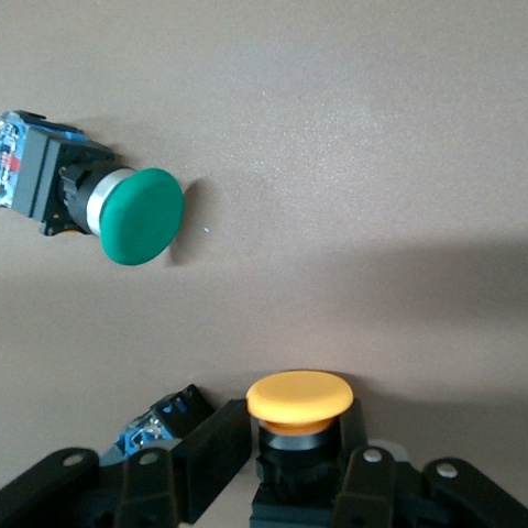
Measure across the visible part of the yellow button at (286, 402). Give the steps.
True size ~ 3.5 cm
Edge pixels: (248, 402), (351, 402)
Apparent size = 351 - 248 = 103 px
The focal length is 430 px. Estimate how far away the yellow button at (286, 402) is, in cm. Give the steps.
Depth = focal length * true size / apparent size = 430 * 3.5 / 103 = 14.6 cm
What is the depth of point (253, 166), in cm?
16.7
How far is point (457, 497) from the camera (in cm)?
9.8
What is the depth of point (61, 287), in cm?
19.7
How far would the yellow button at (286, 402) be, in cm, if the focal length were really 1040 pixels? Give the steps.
Depth = focal length * true size / apparent size = 1040 * 3.5 / 103 = 35.3 cm
